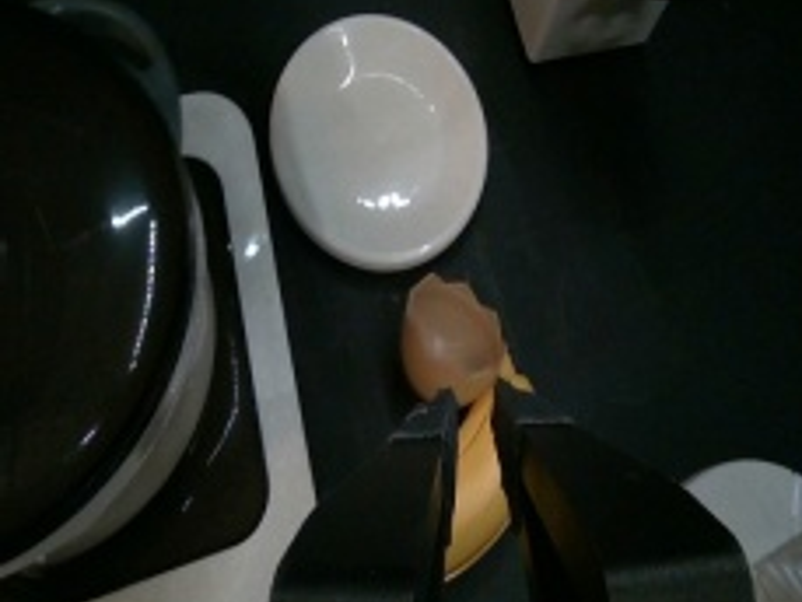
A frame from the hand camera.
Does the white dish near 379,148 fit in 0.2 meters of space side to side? yes
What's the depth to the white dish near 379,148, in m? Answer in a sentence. Along the camera's viewing axis, the white dish near 379,148 is 0.254 meters out.
